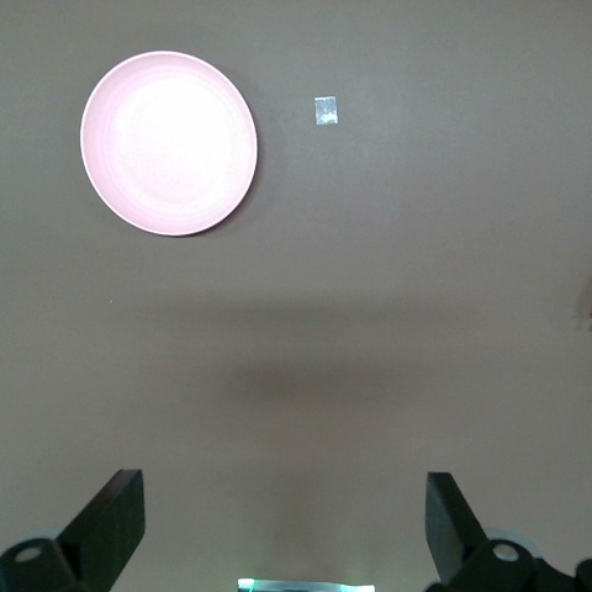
Input: Estimate the pink plate at 169,151's real width, not how big it looks in the image. Round it.
Output: Just about 0.20 meters.
Input: distance camera the pink plate at 169,151
Round it.
Output: The pink plate at 169,151 sits about 0.55 meters away.
